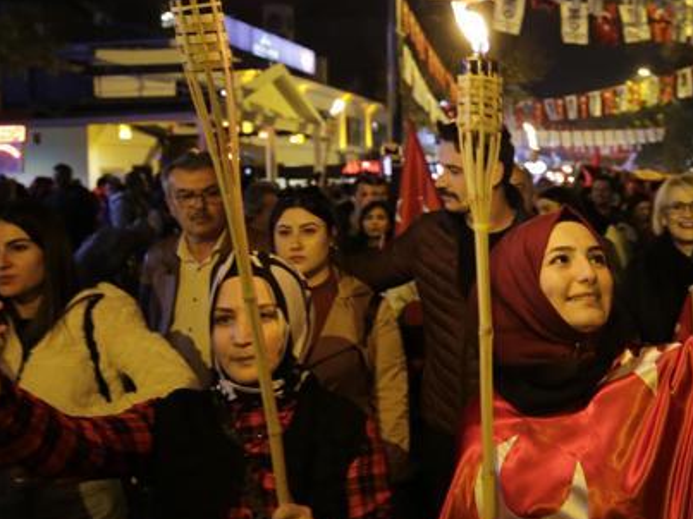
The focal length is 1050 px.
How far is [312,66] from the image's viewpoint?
39.9 metres

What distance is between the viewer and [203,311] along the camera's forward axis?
4702 millimetres

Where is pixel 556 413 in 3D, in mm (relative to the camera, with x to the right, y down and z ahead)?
(580, 425, 2877)

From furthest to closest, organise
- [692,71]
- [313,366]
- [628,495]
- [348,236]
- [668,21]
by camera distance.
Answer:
1. [692,71]
2. [668,21]
3. [348,236]
4. [313,366]
5. [628,495]

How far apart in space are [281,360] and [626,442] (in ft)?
3.11

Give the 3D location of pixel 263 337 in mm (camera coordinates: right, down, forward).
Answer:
(-200, 190, 2553)

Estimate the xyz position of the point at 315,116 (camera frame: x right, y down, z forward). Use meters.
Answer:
(-0.60, -2.81, 20.45)

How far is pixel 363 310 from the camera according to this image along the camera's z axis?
15.4ft

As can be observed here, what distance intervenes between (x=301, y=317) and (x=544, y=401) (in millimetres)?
710

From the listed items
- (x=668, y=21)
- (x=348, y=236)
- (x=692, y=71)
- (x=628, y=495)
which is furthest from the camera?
(x=692, y=71)

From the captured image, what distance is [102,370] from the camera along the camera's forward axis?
3712mm

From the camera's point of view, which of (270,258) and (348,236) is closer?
(270,258)

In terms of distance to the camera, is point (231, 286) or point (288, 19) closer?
point (231, 286)

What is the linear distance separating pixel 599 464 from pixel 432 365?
1906 millimetres

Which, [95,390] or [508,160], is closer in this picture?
[95,390]

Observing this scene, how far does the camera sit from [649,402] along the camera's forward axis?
2769 millimetres

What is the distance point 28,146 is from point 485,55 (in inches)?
1030

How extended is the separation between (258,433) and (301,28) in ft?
217

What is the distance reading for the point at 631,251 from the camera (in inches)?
325

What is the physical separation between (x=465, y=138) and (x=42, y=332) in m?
2.00

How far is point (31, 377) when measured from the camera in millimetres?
3667

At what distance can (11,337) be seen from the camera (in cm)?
375

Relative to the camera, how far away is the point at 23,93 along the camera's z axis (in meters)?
27.8
